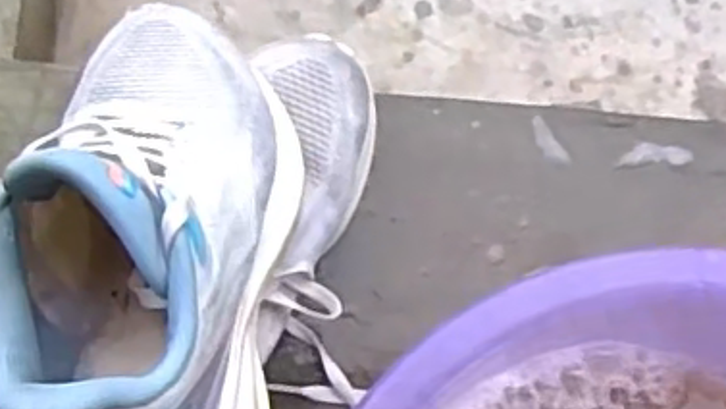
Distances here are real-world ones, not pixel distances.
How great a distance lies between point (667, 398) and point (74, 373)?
0.925 ft

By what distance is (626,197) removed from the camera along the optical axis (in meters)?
0.600

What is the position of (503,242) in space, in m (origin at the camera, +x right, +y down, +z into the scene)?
(0.073, 0.020, 0.589)

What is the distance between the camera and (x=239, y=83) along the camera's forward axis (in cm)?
49.6

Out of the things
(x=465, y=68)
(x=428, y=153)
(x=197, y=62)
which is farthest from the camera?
(x=465, y=68)

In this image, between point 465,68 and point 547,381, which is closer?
point 547,381

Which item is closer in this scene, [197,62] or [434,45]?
[197,62]

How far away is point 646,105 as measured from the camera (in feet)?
3.219

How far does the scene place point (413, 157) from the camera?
59.0 centimetres

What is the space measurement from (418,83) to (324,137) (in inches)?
17.81

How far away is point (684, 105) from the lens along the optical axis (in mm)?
983

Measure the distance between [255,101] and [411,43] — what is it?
0.505 metres

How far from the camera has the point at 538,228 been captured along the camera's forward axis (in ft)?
1.946

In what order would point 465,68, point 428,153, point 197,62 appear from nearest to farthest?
point 197,62 < point 428,153 < point 465,68

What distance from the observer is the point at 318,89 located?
21.15 inches

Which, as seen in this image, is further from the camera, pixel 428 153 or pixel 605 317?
pixel 428 153

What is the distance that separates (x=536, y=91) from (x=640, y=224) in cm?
39.3

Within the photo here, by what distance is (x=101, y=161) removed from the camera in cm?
37.7

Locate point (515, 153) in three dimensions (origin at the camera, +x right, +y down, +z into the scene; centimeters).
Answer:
(8.0, -2.8, 59.8)

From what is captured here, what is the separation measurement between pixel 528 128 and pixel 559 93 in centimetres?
39.0

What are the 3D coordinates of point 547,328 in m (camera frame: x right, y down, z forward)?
(0.086, 0.058, 0.525)

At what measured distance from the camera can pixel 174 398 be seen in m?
0.358

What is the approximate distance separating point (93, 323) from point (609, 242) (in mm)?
288
